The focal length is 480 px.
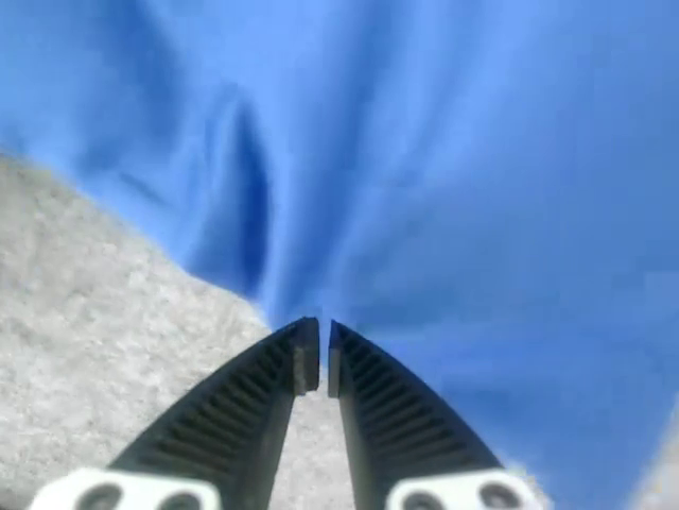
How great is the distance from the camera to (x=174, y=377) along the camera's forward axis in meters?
0.17

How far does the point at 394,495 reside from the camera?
0.244 ft

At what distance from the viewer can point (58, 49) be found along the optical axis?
0.11 meters

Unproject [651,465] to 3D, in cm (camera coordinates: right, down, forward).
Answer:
(11.2, 7.8, 17.7)

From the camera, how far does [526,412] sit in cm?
16.7

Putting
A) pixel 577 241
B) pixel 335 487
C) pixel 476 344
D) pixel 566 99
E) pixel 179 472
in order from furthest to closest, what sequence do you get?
pixel 335 487, pixel 476 344, pixel 577 241, pixel 566 99, pixel 179 472

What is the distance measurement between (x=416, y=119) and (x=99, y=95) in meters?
0.08

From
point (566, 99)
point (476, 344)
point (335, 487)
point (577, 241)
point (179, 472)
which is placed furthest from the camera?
point (335, 487)

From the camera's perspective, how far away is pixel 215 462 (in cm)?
8.2

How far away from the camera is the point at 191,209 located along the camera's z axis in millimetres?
132

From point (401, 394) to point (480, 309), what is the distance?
5.3 centimetres

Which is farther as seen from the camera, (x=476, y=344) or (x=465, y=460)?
(x=476, y=344)

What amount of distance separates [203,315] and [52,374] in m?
0.07

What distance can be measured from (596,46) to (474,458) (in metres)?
0.09

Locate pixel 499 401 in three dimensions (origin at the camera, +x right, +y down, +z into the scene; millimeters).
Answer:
(52, 50, 166)

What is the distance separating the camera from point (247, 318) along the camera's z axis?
154 millimetres

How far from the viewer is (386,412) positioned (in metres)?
0.10

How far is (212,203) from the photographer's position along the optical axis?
0.426ft

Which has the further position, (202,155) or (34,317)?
(34,317)

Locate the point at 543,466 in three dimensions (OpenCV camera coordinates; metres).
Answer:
(0.074, 0.080, 0.182)

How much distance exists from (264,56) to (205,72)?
0.050ft
